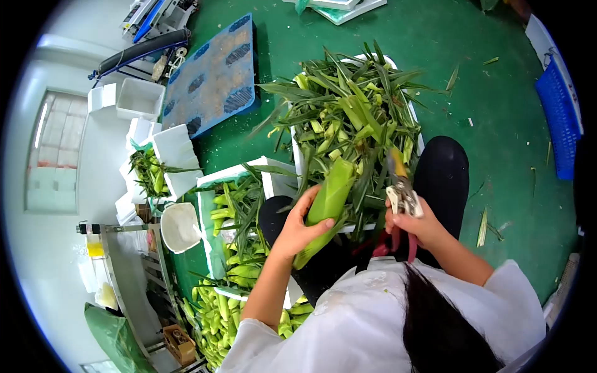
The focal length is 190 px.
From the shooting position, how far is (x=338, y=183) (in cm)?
29.8

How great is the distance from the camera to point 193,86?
1.27m

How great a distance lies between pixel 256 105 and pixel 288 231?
101.4 centimetres

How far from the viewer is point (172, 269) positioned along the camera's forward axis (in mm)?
1621

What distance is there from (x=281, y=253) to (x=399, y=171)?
0.26 meters

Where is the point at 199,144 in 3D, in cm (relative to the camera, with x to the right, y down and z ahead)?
(-80.9, -33.9, 139.8)

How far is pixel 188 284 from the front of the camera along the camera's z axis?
58.99 inches

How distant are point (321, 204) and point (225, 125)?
1174 mm

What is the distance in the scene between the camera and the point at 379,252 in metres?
0.59

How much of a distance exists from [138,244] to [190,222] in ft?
2.91

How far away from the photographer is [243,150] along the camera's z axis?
3.839 feet

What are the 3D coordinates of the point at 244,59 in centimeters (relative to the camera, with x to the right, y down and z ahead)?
(-34.5, -82.3, 101.3)

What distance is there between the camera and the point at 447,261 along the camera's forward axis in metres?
0.25

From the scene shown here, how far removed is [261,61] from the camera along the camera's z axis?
1.12 meters

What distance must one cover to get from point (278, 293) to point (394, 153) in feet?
1.18

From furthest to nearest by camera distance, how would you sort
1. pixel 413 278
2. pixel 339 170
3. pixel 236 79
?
pixel 236 79
pixel 339 170
pixel 413 278

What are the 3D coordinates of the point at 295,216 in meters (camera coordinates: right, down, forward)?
(-0.007, 0.056, 0.361)

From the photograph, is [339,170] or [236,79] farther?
[236,79]

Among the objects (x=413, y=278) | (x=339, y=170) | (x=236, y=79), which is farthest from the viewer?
(x=236, y=79)

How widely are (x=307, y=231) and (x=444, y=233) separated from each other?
24.8 cm

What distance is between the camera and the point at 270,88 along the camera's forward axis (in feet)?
2.14

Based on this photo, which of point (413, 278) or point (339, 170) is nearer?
point (413, 278)
